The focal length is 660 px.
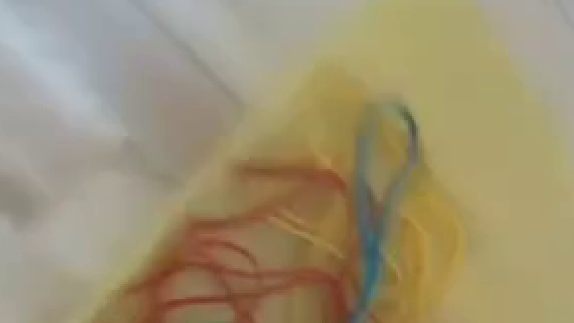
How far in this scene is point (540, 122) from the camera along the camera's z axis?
294mm

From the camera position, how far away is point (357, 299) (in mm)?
248

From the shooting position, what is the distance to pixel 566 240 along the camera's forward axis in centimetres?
29.7

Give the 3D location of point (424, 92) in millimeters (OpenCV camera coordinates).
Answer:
(56, -27, 269)

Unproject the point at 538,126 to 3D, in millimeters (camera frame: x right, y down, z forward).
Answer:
(114, -16, 293)

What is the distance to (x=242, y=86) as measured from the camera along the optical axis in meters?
0.237

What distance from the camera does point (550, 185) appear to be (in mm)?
294

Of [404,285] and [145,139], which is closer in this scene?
[145,139]

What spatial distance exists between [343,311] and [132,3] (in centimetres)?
12.9

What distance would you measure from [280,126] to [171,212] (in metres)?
0.050

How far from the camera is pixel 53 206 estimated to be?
0.687 ft

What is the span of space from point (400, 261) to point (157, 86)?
0.112m

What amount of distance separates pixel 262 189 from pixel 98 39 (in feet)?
0.235

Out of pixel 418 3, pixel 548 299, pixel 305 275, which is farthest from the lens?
pixel 548 299

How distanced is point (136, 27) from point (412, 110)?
0.109 metres

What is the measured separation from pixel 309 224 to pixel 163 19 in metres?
0.086

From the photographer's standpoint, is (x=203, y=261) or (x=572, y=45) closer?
(x=203, y=261)

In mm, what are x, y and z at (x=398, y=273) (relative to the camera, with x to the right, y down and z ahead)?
(44, 44, 256)

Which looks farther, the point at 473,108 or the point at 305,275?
the point at 473,108

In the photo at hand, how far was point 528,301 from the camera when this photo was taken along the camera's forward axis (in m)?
0.285

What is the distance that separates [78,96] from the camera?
21.5cm

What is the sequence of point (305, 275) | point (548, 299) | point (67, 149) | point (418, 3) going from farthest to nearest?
point (548, 299)
point (418, 3)
point (305, 275)
point (67, 149)

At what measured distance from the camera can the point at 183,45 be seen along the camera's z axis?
0.755ft
